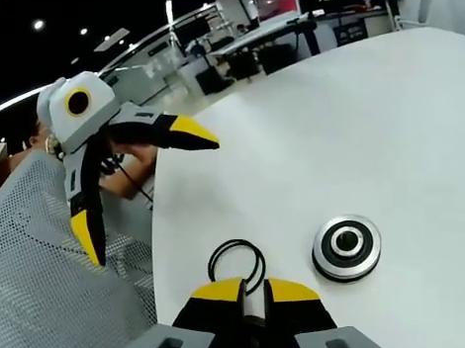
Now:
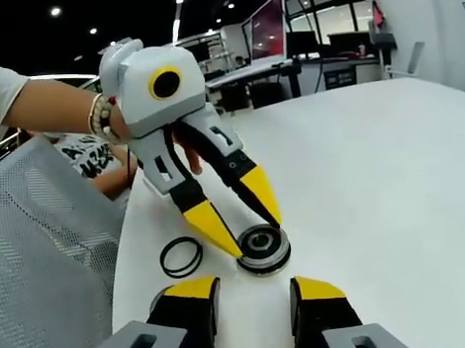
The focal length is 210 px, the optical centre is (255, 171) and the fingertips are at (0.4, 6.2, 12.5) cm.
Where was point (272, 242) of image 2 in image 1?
[362, 240]
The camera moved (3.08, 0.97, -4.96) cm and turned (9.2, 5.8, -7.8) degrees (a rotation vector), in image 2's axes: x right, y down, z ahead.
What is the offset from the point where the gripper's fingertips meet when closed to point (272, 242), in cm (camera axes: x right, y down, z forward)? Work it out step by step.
Match in image 1: (362, 240)
Lens distortion: too large to triangulate
Estimated depth ≈ 14.9 cm
Right of the camera ≈ 1.3 cm
Down from the camera ≈ 5.2 cm
Offset = (right, down, depth) - fingertips = (1.3, 5.2, 14.9) - (0.4, 6.2, 12.5) = (0.9, -1.0, 2.4) cm
Is that point where the fingertips would close? no
